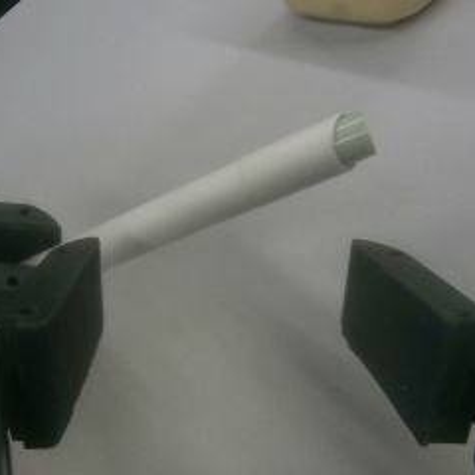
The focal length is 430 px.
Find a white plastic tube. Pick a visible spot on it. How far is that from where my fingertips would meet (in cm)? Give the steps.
Where the fingertips would meet: pixel (219, 262), depth ≈ 11.2 cm
White plastic tube: pixel (317, 153), depth ≈ 9.6 cm
Ahead = object depth − fingertip depth = 9.6 − 11.2 = -1.6 cm
Right of the fingertips ≈ 2.1 cm
Down from the fingertips ≈ -2.5 cm
Total distance = √(ahead² + right² + down²) = √((-1.6)² + 2.1² + (-2.5)²) = 3.6 cm
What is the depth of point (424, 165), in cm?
16.5
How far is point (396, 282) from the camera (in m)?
0.080
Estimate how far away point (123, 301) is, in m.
0.181
